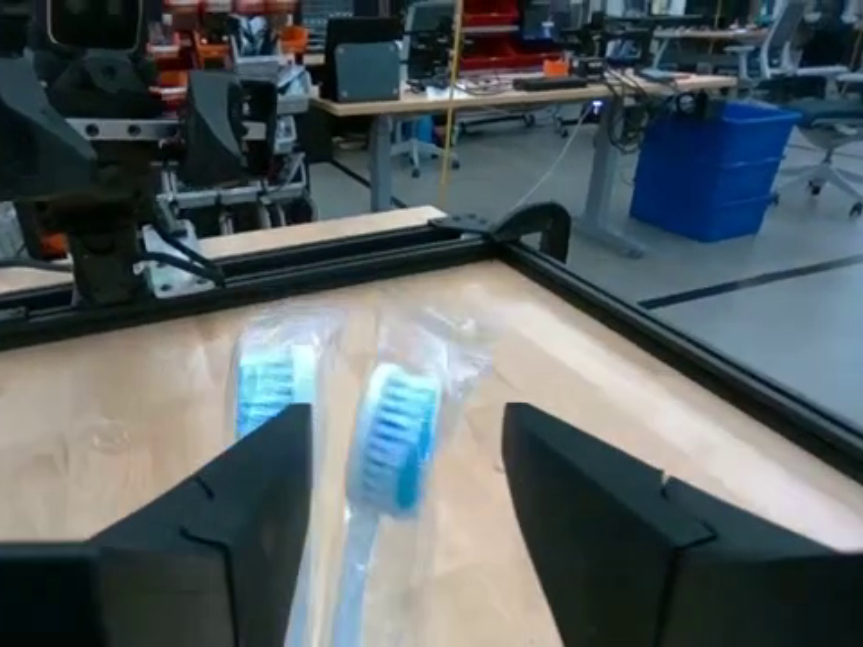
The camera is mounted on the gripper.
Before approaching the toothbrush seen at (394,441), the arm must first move 0.2 cm to the left and 1.0 cm down.
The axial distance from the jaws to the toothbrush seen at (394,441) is 0.9 cm.
